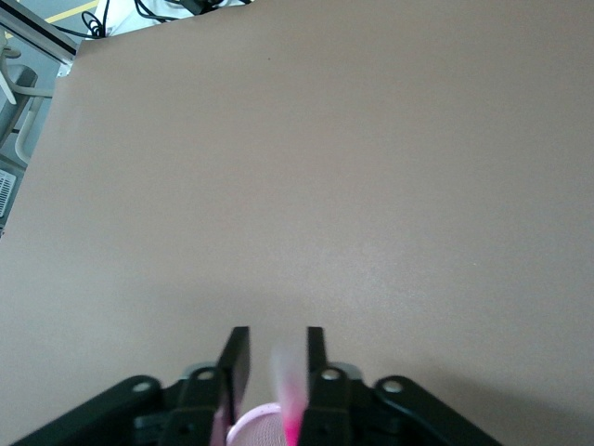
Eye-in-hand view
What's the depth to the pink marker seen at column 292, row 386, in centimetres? I'd estimate 29.9cm.
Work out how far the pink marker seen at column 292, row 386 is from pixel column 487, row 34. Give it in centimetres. Estimated: 33.6cm.
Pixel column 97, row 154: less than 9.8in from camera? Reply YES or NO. NO
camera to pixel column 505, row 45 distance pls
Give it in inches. Maybe 11.4in.
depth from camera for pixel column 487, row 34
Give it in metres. I'd say 0.298m.
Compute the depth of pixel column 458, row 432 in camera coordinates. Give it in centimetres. Depth: 9.0cm.
